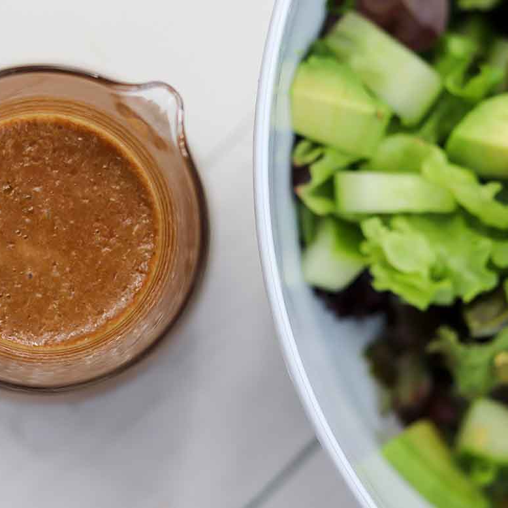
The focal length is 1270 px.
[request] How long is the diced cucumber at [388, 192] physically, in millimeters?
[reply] 26 mm
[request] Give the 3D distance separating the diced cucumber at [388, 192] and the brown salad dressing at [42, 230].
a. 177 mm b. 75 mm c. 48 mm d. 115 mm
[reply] d
